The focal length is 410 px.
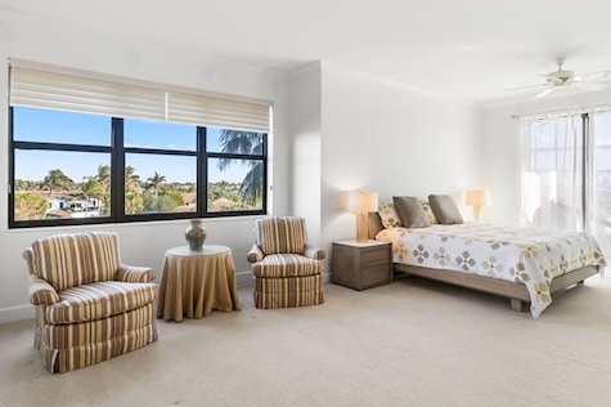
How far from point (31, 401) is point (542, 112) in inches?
268

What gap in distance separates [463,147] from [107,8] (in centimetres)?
556

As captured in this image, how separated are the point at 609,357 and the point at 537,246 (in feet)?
4.21

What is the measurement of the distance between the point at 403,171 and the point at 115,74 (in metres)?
3.83

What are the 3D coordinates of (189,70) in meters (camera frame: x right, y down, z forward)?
(-1.27, -1.47, 4.50)

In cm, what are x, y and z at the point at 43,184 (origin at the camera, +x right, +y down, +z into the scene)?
(-242, -18, 388)

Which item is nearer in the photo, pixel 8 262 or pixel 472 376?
pixel 472 376

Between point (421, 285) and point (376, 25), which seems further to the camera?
point (421, 285)

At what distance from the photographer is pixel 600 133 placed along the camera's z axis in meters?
5.51

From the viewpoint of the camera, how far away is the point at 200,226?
390cm

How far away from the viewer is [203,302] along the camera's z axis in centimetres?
378

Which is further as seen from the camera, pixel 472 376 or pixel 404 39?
pixel 404 39

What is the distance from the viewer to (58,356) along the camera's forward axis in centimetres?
269

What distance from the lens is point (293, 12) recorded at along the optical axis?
3.34 metres

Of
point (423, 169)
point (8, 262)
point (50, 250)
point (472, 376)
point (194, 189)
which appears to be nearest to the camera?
point (472, 376)

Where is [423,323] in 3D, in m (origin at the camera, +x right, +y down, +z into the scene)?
(1.02, 1.03, 3.57)

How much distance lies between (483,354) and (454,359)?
25cm

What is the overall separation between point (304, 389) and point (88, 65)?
345 cm

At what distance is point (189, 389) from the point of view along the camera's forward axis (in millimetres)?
2461

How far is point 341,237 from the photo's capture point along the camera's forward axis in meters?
5.16

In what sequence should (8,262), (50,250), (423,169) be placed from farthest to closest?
1. (423,169)
2. (8,262)
3. (50,250)

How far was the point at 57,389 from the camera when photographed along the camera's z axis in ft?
8.15

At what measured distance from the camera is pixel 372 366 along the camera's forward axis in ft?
9.00
